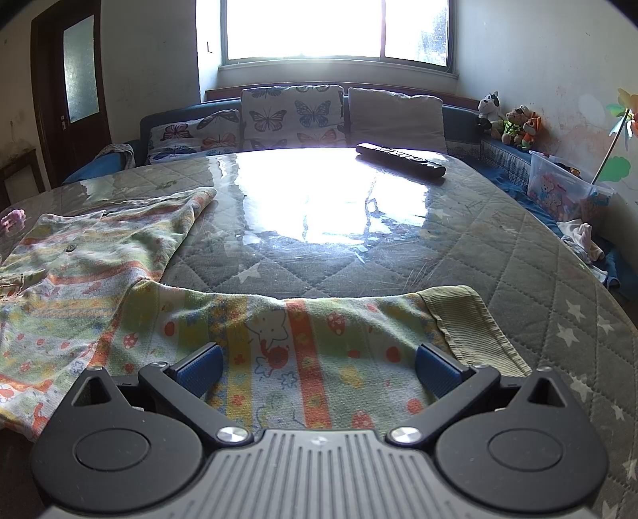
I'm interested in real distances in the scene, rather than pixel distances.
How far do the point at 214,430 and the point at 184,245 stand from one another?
9.11 inches

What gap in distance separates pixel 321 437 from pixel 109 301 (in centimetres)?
20.5

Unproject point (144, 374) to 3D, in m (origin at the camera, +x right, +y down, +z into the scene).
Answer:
(-0.054, 0.030, 0.076)

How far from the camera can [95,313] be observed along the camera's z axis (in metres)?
0.173

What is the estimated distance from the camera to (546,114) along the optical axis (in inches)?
45.49

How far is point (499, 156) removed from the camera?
1.470 meters

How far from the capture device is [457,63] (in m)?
1.977

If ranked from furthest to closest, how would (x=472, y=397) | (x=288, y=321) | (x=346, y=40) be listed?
(x=346, y=40)
(x=288, y=321)
(x=472, y=397)

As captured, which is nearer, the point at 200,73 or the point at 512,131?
the point at 512,131

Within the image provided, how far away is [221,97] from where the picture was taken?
1776mm

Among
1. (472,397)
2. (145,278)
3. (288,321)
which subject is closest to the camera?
(472,397)

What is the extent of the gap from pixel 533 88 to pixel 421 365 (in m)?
2.057

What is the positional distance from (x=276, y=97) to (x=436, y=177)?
1460 millimetres

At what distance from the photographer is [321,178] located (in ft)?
1.286

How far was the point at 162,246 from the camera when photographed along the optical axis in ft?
0.760

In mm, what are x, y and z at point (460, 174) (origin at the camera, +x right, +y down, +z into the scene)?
(237, -170, 435)

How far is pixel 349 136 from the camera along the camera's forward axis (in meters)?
1.617

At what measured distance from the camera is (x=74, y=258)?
0.789 ft

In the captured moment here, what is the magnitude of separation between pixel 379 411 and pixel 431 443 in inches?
3.14

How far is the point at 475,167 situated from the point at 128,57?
247.7 centimetres

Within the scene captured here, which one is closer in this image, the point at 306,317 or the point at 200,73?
the point at 306,317

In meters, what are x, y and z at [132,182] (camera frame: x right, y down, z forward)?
(-0.336, -0.169, 0.436)

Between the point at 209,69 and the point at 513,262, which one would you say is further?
the point at 209,69
